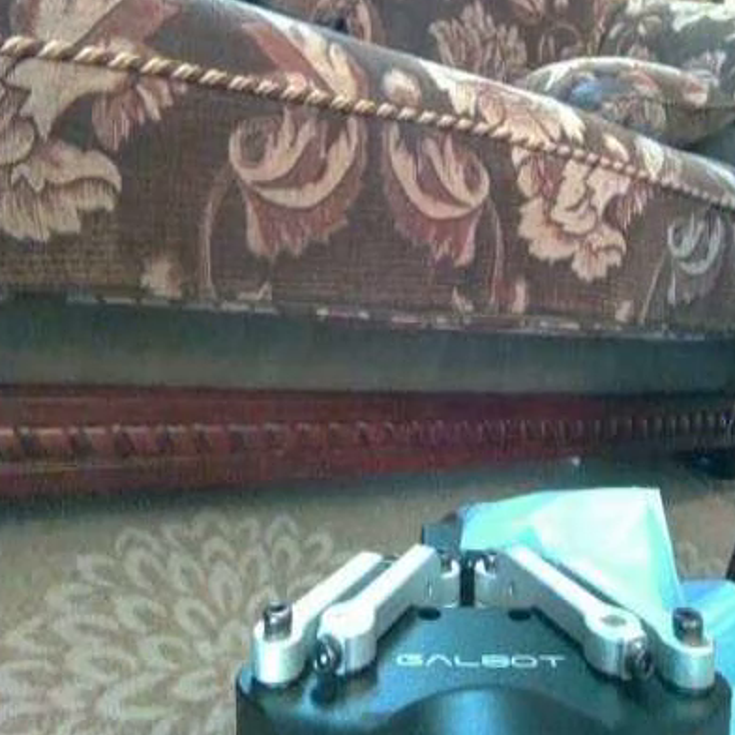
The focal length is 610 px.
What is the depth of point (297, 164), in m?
0.59
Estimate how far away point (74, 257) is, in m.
0.50
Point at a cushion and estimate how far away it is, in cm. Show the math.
Position in the image: (674, 105)
Edges: (531, 74), (734, 120)
Size in pixels = √((734 - 531)² + (120 - 74)²) = 208 px
True size ≈ 38.7 cm
Depth = focal length × true size / size in pixels = 610 × 38.7 / 208 = 113.5 cm
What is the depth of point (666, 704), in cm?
11.8
